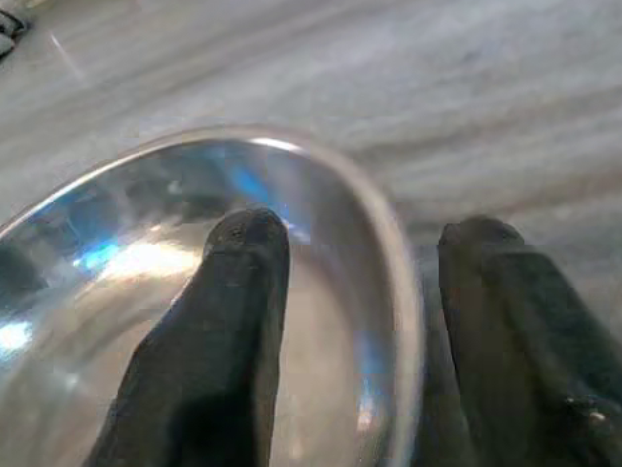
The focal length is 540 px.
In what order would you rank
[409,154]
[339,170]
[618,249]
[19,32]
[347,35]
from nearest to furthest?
1. [618,249]
2. [339,170]
3. [409,154]
4. [347,35]
5. [19,32]

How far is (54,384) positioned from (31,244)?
1.89 inches

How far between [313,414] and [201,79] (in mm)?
182

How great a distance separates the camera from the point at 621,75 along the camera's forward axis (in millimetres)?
148

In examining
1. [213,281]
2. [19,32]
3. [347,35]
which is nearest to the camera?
[213,281]

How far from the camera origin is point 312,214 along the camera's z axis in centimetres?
15.1

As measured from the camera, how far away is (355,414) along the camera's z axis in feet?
0.387

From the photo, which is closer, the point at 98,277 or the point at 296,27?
the point at 98,277

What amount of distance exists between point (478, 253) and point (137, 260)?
0.131 meters

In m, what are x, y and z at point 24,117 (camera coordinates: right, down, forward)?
(-0.168, -0.069, 0.318)

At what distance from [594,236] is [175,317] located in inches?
3.69

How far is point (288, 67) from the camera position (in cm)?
22.9

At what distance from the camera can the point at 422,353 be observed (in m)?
0.085

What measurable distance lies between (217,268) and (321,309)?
0.066m

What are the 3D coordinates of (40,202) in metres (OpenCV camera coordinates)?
(-0.091, -0.011, 0.184)

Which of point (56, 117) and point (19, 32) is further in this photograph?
point (19, 32)

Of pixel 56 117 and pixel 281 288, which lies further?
pixel 56 117

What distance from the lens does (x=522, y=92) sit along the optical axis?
0.159 metres

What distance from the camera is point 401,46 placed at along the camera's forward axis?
0.205 meters

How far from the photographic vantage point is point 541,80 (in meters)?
0.159

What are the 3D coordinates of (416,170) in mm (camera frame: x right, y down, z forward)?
(30, -18, 153)

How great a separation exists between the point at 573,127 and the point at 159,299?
5.15 inches

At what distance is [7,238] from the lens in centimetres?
18.2
